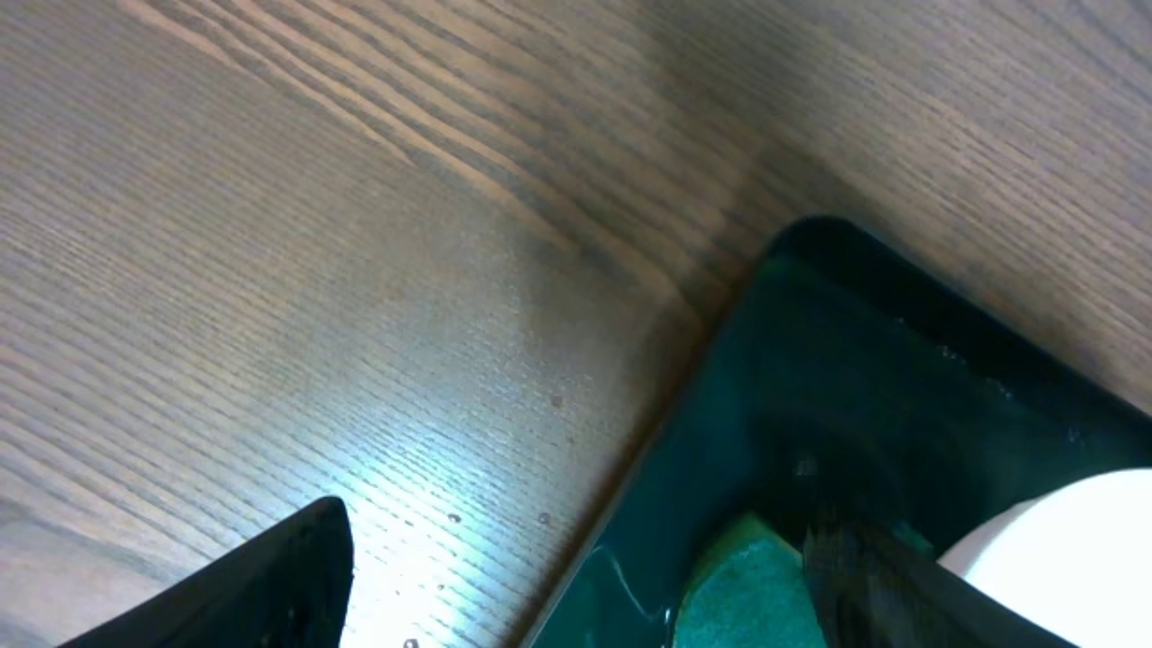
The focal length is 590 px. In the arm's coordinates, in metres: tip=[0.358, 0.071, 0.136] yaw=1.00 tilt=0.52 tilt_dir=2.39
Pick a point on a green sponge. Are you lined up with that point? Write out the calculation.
Green sponge: at (746, 609)
Going straight down, the gripper lands at: (541, 426)
Error right in the image: about 0.076 m
Error up in the image: about -0.065 m
Image right, in the arm's axes = (cos(yaw), sin(yaw)) = (cos(1.00), sin(1.00)) = (0.540, 0.841)
Image up, in the arm's axes = (-sin(yaw), cos(yaw)) = (-0.841, 0.540)
Move = error right * image right + error up * image up = 0.076 * (0.540, 0.841) + (-0.065) * (-0.841, 0.540) = (0.096, 0.029) m
Goal = tip + move = (0.358, 0.071) + (0.096, 0.029) = (0.454, 0.100) m
Length of the move = sqrt(0.096^2 + 0.029^2) = 0.100 m
Lined up (within 0.02 m)? 0.100 >= 0.02, so no
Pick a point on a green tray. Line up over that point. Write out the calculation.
Green tray: at (870, 395)
Going straight down, the gripper lands at: (541, 426)
Error right in the image: about 0.141 m
Error up in the image: about 0.013 m
Image right, in the arm's axes = (cos(yaw), sin(yaw)) = (cos(1.00), sin(1.00)) = (0.540, 0.841)
Image up, in the arm's axes = (-sin(yaw), cos(yaw)) = (-0.841, 0.540)
Move = error right * image right + error up * image up = 0.141 * (0.540, 0.841) + 0.013 * (-0.841, 0.540) = (0.065, 0.126) m
Goal = tip + move = (0.358, 0.071) + (0.065, 0.126) = (0.423, 0.197) m
Length of the move = sqrt(0.065^2 + 0.126^2) = 0.142 m
Lined up to begin with (within 0.02 m)? 0.142 >= 0.02, so no
